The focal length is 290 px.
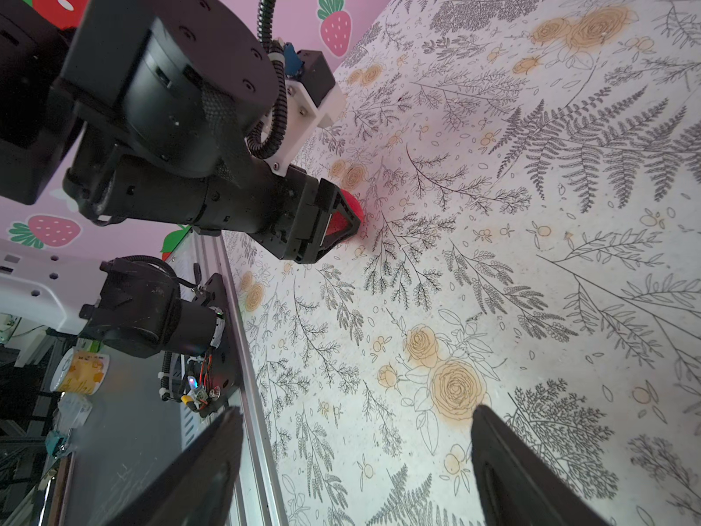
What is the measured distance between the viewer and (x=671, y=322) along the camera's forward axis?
0.159m

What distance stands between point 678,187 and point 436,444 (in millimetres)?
220

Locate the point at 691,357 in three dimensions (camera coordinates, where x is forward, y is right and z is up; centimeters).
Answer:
(15.0, 17.8, -4.6)

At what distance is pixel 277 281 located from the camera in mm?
394

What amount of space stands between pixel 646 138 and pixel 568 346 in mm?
147

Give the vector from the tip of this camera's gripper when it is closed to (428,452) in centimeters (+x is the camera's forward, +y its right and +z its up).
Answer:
(11.4, 5.4, -7.7)

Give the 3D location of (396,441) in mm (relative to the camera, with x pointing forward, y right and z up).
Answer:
(226, 35, -127)

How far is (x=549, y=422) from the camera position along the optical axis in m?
0.176

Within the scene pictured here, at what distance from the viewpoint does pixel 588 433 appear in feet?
0.537

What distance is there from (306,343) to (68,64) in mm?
263

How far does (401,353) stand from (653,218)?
0.190 m

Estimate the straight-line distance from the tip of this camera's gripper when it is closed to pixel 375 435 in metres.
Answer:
0.164

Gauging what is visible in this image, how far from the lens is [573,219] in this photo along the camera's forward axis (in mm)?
207

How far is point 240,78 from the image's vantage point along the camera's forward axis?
0.433 ft

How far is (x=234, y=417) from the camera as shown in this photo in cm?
9.1

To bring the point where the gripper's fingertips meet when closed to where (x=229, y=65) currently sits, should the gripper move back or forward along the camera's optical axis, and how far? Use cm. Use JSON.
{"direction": "forward", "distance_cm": 3.5}

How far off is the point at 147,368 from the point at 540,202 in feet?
2.014

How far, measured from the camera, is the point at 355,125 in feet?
1.385

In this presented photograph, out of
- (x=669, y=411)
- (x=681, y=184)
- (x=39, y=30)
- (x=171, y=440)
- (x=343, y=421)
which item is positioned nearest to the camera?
(x=39, y=30)

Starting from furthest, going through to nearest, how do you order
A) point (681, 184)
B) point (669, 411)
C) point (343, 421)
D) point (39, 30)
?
1. point (343, 421)
2. point (681, 184)
3. point (669, 411)
4. point (39, 30)

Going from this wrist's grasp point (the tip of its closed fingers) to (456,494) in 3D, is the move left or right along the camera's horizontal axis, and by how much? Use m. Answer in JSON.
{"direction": "right", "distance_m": 0.067}

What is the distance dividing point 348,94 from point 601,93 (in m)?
0.338

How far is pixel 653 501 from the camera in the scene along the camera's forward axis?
142 mm

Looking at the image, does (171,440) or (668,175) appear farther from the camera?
(171,440)

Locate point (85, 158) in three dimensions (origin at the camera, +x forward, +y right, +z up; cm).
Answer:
(15.3, -13.6, 5.1)

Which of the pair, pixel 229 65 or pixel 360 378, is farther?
pixel 360 378
